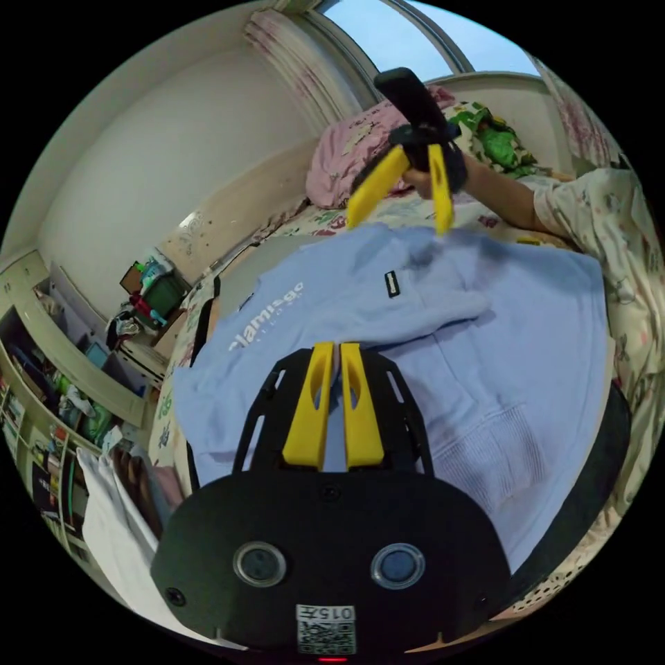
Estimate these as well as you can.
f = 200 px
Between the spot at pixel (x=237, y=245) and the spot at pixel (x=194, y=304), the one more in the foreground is the spot at pixel (x=194, y=304).
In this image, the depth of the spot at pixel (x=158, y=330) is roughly 147 cm.
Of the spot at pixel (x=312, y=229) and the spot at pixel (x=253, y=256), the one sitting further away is the spot at pixel (x=253, y=256).
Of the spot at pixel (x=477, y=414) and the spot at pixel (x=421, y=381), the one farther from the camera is the spot at pixel (x=421, y=381).
